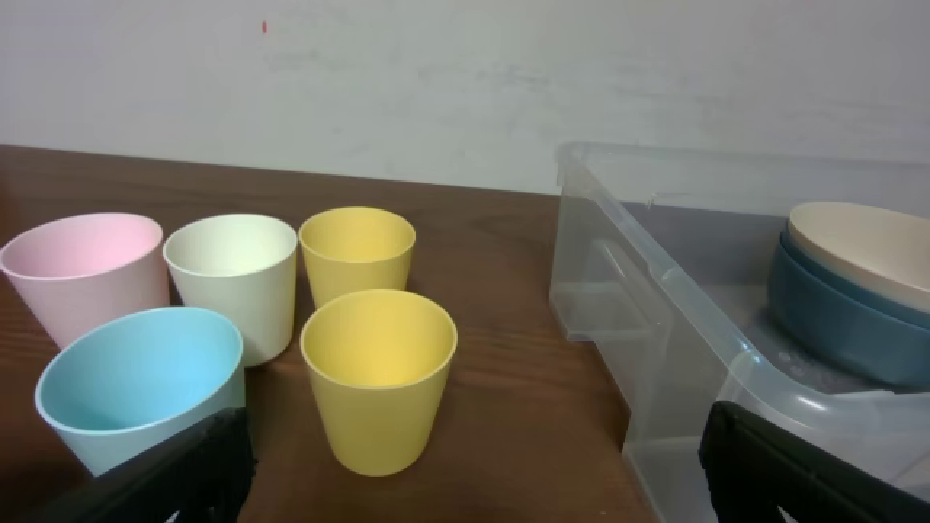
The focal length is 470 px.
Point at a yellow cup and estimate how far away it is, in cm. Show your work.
Location: (379, 336)
Edges: (343, 464), (393, 291)
Span in pixels = √((393 - 343)² + (464 - 291)²) = 180 px
Physical span ≈ 9.7 cm
Distance from the camera = focal length · physical span / span in pixels = 470 · 9.7 / 180 = 25.3 cm
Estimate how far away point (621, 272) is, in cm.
26.5
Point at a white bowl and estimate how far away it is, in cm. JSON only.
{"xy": [866, 241], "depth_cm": 36.7}
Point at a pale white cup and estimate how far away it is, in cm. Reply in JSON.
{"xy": [230, 253], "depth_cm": 32.5}
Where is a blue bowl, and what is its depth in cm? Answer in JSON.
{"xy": [876, 346], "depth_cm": 33.4}
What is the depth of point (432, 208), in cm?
55.1
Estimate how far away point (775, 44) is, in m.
0.52
